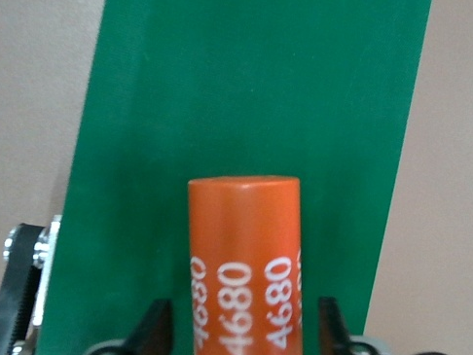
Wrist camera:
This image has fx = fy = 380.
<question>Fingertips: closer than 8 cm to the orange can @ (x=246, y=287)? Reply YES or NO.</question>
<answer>YES</answer>
